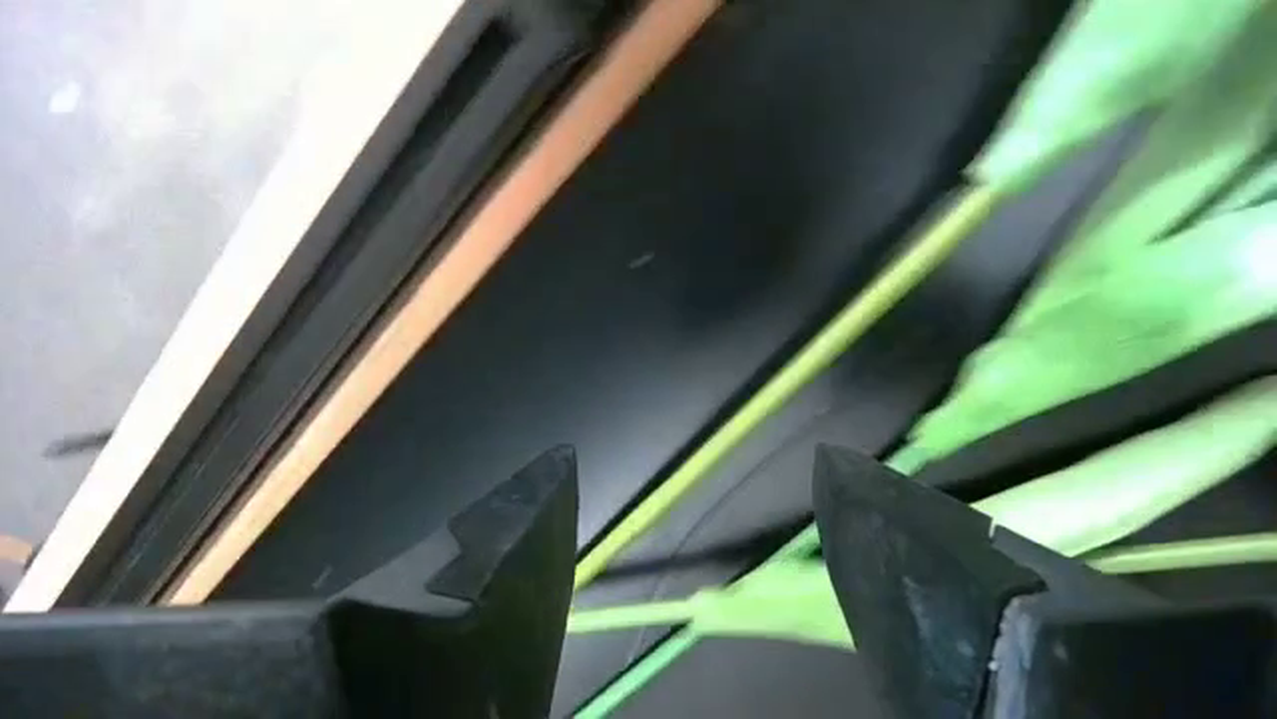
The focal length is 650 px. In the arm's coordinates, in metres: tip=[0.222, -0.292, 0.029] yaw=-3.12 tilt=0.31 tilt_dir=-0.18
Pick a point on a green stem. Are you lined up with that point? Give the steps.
Green stem: at (801, 380)
Spot straight below the gripper: (743, 409)
Gap right in the picture ≈ 0.011 m
Gap up in the picture ≈ 0.008 m
Picture right, in the arm's axes = (cos(yaw), sin(yaw)) = (cos(-3.12), sin(-3.12)) = (-1.000, -0.022)
Picture up, in the arm's axes = (-sin(yaw), cos(yaw)) = (0.022, -1.000)
Move = gap right * picture right + gap up * picture up = 0.011 * (-1.000, -0.022) + 0.008 * (0.022, -1.000) = (-0.011, -0.008) m
Target = tip + move = (0.222, -0.292) + (-0.011, -0.008) = (0.211, -0.300) m
Distance to move = sqrt((-0.011)^2 + (-0.008)^2) = 0.014 m
Lined up (within 0.02 m)? 0.014 < 0.02, so yes
